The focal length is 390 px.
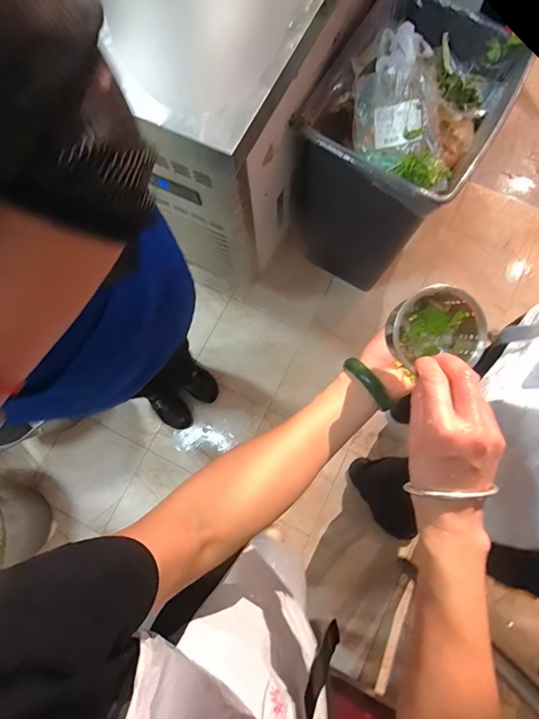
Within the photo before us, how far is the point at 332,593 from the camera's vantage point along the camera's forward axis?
1.178m

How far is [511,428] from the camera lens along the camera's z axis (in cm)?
38.6

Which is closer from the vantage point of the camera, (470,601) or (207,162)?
(470,601)

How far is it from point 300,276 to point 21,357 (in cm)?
117.0

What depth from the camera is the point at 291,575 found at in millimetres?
725

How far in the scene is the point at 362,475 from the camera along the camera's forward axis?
49.10 inches

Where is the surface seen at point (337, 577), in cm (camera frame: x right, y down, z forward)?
(21.0, 67.0, 119.3)

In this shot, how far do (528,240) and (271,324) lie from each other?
95.5 cm

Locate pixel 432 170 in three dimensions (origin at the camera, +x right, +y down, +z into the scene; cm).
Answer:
(34.4, -39.9, 82.0)

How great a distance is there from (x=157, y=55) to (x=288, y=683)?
177.2 centimetres

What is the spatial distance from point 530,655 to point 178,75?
191.6cm

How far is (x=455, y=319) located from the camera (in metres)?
0.333

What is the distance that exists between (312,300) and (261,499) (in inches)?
44.94

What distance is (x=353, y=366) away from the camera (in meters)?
0.385

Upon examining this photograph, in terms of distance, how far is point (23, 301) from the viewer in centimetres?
27.5

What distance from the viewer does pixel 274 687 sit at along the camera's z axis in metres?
0.358

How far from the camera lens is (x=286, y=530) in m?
1.226

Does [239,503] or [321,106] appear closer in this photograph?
[239,503]

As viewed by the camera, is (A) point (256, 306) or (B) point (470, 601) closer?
(B) point (470, 601)

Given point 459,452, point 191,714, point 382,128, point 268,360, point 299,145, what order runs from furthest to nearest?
point 268,360
point 299,145
point 382,128
point 459,452
point 191,714

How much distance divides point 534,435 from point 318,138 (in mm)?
724

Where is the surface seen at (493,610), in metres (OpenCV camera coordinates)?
(0.452, 0.506, 0.782)

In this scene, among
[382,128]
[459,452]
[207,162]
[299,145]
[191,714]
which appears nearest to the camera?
[191,714]
